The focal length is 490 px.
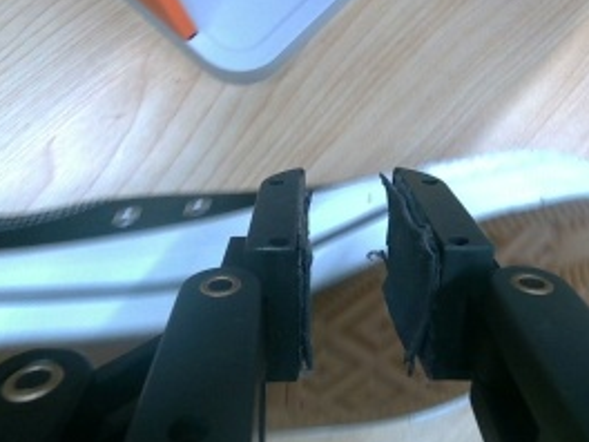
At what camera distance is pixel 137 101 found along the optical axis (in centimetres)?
20.8

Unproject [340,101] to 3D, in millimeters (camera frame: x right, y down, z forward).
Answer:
(20, -53, 213)

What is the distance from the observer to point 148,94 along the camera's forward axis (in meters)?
0.209

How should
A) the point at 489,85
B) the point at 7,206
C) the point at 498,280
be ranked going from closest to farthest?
the point at 498,280 → the point at 7,206 → the point at 489,85

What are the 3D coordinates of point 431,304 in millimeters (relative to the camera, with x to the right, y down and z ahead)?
(24, 15, 84)

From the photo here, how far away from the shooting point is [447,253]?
3.18 inches

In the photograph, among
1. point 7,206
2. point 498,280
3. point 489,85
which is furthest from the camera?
point 489,85

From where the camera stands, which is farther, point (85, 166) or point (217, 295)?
point (85, 166)

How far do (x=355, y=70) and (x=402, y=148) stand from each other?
0.136 feet

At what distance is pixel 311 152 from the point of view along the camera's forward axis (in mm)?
208

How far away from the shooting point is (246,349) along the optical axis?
0.214 ft

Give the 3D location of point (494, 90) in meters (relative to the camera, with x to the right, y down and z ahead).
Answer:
(0.092, -0.060, 0.219)

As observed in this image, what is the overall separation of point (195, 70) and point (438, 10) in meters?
0.117

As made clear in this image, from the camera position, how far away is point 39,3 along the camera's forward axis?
0.700 feet

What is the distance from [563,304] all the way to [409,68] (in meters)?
0.170

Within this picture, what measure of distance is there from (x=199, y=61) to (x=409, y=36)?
0.314ft

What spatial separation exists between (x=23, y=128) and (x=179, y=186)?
0.223ft

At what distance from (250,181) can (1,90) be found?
0.361 ft

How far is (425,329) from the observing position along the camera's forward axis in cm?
8.7

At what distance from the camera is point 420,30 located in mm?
222

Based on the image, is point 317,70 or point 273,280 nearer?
point 273,280

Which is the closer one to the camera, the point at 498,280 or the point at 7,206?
the point at 498,280

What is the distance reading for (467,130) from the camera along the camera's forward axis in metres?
0.214
